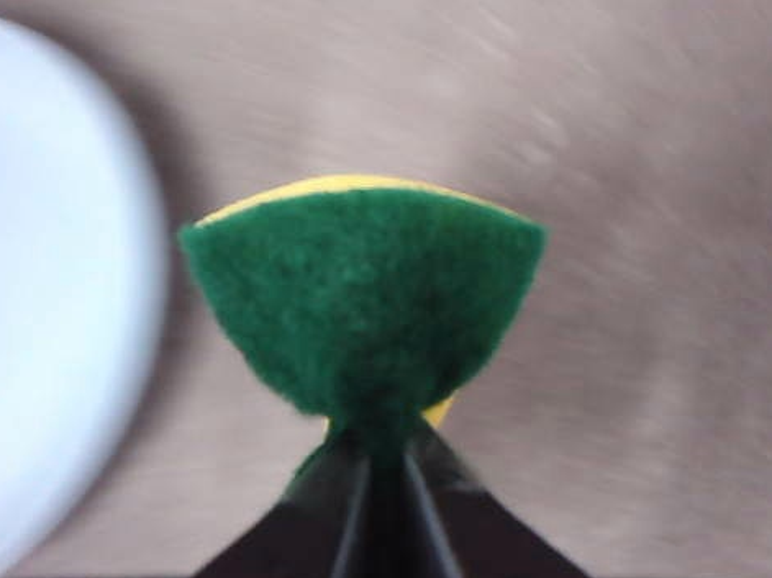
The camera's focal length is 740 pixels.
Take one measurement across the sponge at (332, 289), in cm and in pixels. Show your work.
Real span ≈ 6.4 cm
Opposite edges: (179, 234), (493, 348)
Apparent span = √((493 - 179)² + (348 - 234)²) = 334 px
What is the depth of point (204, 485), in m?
0.232
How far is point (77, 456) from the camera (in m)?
0.222
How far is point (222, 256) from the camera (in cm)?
13.4
